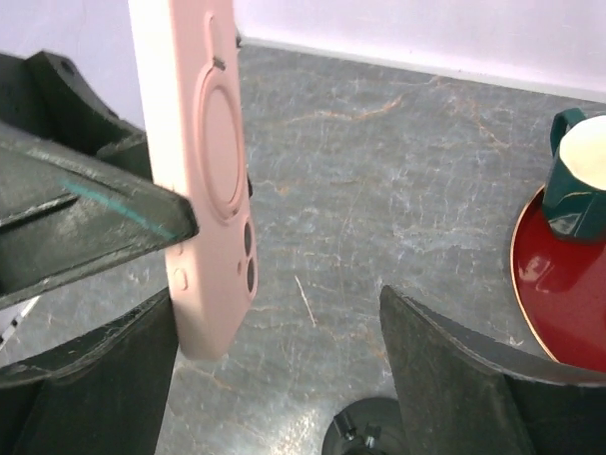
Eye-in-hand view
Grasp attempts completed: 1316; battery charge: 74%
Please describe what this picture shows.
The picture shows a close view of a grey, marble-patterned surface, with a pink item beside black angular parts on the left, a dark green mug on a red dish on the right, and dark gripper fingers along the bottom edge.
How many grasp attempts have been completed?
1316 grasp attempts
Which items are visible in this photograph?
A pink item with a circular detail, black angular parts, a dark green mug, a red dish, and a round black item are visible on or above a grey surface.
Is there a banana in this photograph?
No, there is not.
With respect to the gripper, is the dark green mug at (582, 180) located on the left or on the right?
Right.
